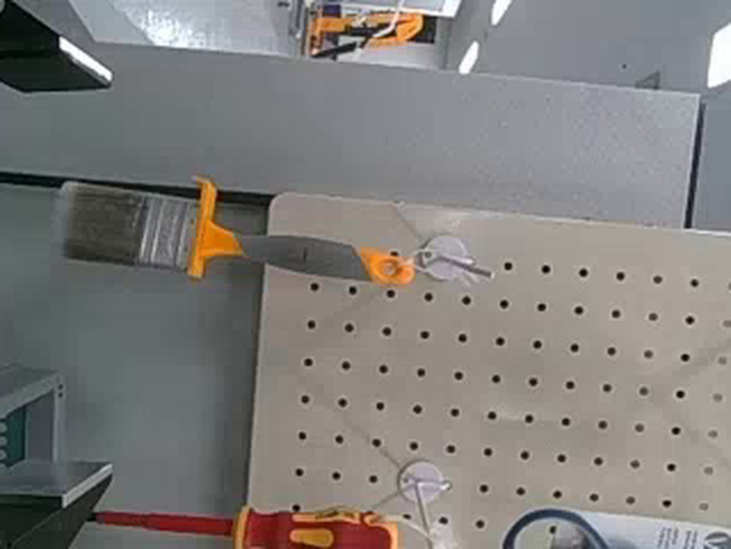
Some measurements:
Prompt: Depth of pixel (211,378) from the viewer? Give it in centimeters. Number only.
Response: 40.1

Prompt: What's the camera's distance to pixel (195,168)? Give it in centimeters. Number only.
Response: 39.9

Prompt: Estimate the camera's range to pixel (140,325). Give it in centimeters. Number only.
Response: 39.8

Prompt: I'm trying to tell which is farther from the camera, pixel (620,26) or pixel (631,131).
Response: pixel (620,26)

